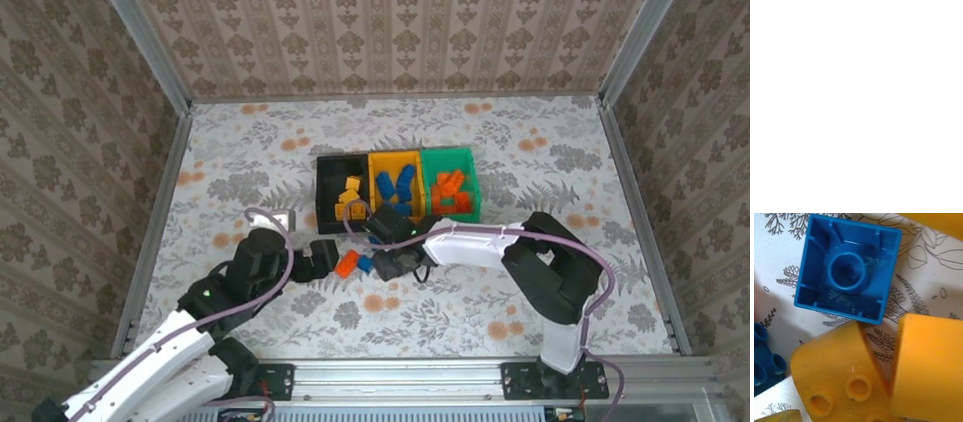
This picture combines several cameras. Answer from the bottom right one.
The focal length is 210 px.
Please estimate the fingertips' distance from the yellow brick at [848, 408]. approximately 2.0 cm
